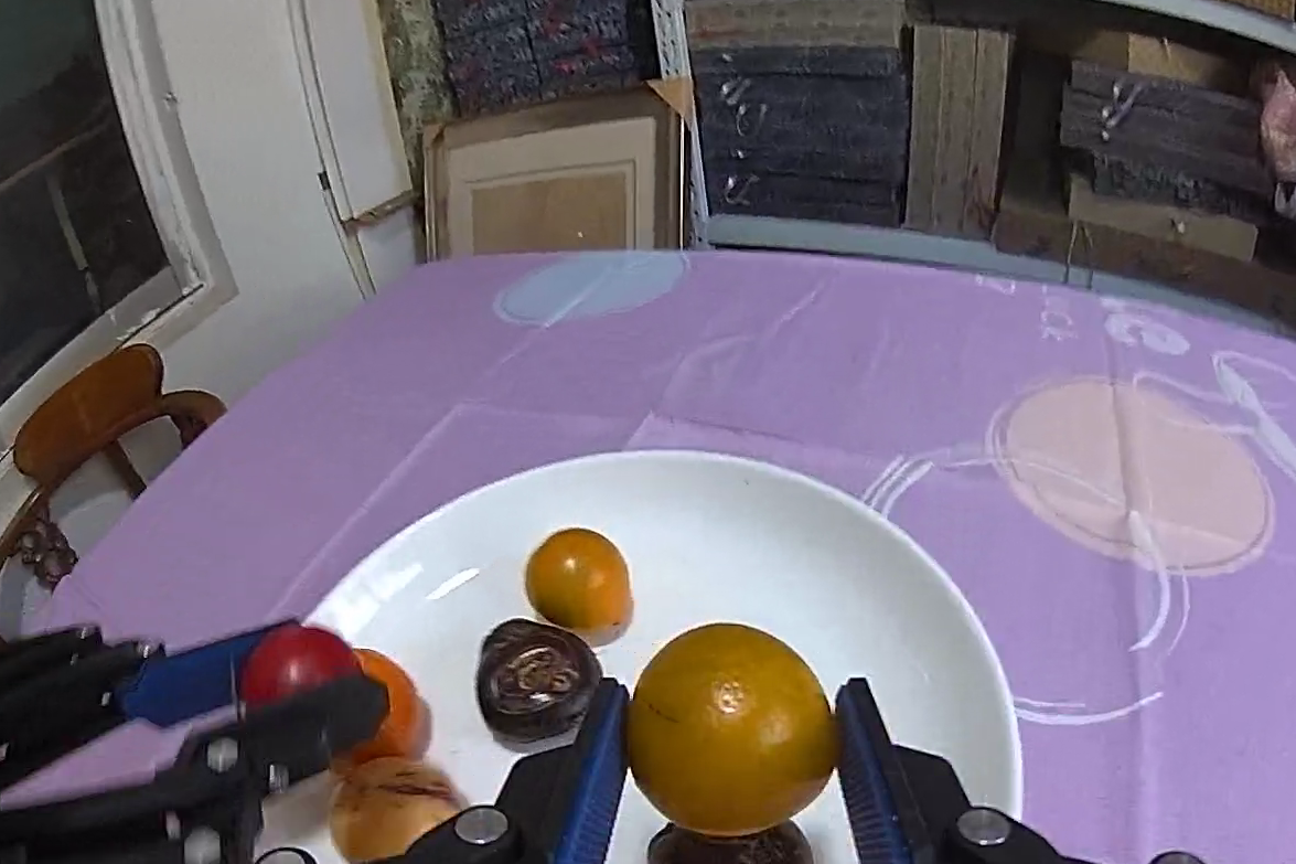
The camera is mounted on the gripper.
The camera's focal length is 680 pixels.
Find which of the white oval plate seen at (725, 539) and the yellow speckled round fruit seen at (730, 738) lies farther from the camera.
white oval plate
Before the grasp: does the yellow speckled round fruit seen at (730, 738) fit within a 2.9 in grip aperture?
Yes.
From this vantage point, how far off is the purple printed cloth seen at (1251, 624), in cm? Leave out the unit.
22.6
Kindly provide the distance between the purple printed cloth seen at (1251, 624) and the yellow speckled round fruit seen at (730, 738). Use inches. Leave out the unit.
10.1
